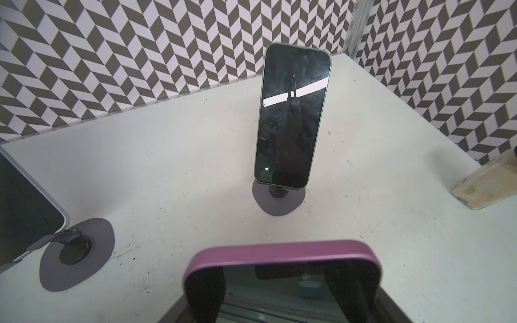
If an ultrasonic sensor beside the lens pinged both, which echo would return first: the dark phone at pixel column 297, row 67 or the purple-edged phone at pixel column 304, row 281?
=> The purple-edged phone
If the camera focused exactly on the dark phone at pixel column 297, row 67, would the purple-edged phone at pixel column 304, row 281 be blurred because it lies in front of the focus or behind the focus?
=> In front of the focus
